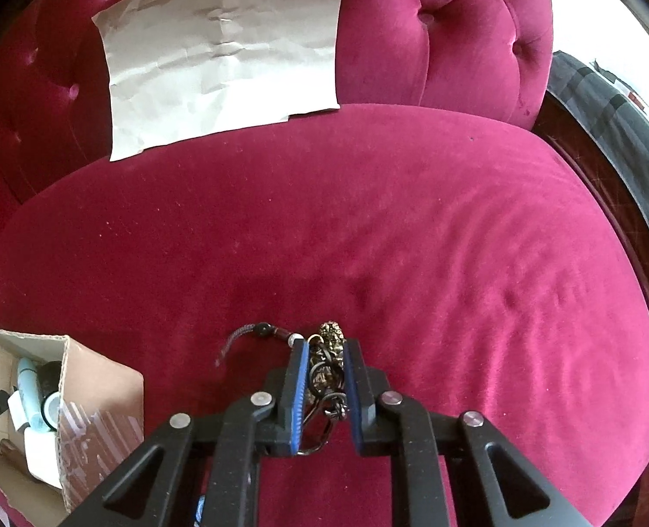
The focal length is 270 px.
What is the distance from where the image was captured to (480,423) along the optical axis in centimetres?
5.8

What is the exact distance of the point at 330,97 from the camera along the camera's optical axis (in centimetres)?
28.8

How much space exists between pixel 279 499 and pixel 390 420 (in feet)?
0.303

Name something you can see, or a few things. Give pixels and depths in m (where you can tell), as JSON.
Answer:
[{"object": "dark cord", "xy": [236, 334]}, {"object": "creased white paper sheet", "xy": [217, 58], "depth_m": 0.241}, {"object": "brass keychain", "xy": [329, 361], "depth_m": 0.120}, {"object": "round seat cushion", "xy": [418, 237], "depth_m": 0.183}, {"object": "tufted backrest", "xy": [462, 41]}, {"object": "grey plaid cloth", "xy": [614, 119]}]

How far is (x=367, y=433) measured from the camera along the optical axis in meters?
0.063

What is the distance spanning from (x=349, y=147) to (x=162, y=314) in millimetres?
214

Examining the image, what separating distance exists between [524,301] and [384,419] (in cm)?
15.9

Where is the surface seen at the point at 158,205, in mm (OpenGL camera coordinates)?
(-149, 54, -204)

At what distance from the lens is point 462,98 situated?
31.8 centimetres

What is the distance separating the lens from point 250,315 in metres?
0.153

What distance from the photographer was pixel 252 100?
0.896 feet

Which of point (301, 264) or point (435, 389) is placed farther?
point (301, 264)

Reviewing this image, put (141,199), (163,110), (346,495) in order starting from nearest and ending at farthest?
(346,495) < (141,199) < (163,110)

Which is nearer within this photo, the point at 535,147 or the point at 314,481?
the point at 314,481

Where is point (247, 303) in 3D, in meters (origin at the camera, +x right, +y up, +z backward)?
(-0.047, -0.024, -0.157)

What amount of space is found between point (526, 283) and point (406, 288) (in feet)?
0.344

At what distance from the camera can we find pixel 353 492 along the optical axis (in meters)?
0.100

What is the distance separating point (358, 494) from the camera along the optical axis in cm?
10.0
